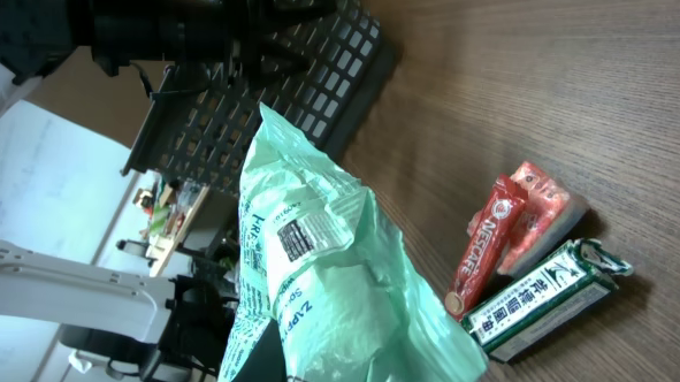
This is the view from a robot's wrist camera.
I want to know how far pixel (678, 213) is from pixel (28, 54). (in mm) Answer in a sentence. A string stretched from pixel (678, 213) to pixel (28, 54) would measure 462 mm.
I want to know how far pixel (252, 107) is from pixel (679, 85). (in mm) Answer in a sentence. A string stretched from pixel (252, 107) to pixel (679, 85) would measure 442 mm.
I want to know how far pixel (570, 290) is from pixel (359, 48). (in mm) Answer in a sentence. A string stretched from pixel (570, 290) to pixel (359, 48) would measure 448 mm.
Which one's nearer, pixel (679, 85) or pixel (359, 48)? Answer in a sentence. Looking at pixel (679, 85) and pixel (359, 48), what sits nearer the lens is pixel (679, 85).
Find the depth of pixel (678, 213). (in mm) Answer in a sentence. The camera depth at pixel (678, 213) is 222 mm.
